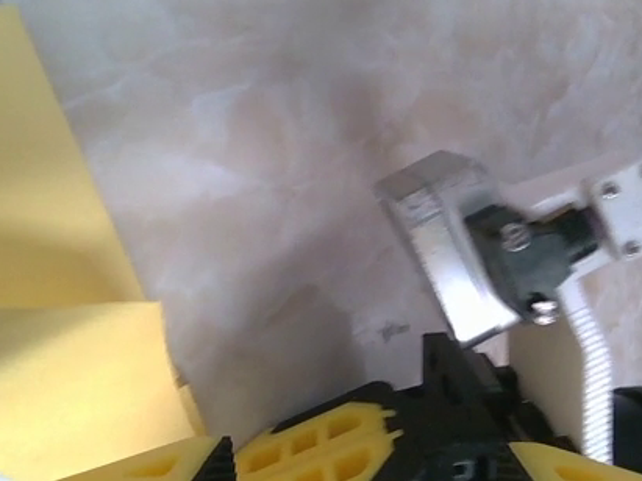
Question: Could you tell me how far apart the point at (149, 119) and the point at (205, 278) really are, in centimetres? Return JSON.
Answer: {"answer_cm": 4.4}

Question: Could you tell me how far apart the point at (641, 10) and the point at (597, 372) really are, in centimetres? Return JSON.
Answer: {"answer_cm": 32.2}

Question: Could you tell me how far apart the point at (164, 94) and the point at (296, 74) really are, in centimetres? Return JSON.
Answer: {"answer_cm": 4.5}

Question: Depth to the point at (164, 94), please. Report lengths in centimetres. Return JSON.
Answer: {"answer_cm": 15.9}

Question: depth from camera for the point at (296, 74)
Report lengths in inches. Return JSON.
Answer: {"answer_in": 7.4}

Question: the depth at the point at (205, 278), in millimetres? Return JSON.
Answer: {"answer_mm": 170}

